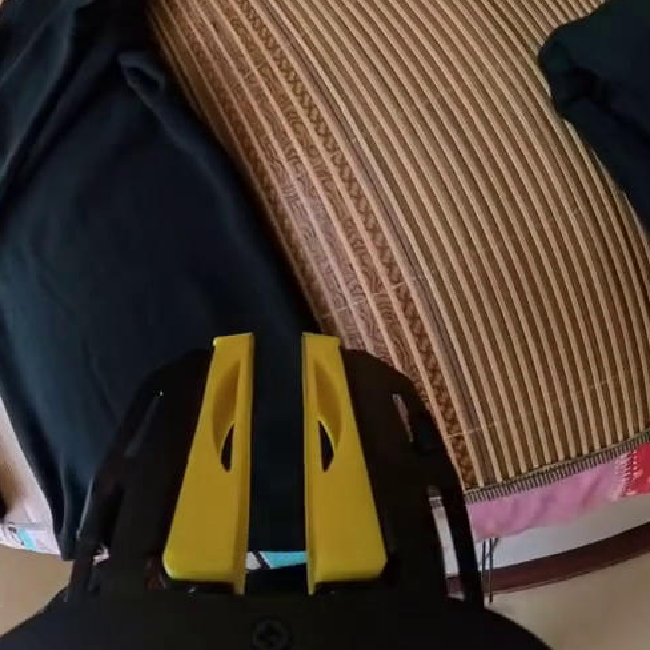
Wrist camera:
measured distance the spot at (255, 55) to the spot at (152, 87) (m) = 0.096
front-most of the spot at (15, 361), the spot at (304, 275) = spot at (304, 275)
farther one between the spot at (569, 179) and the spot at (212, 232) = spot at (212, 232)
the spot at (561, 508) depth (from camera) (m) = 0.251
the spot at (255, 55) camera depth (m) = 0.265
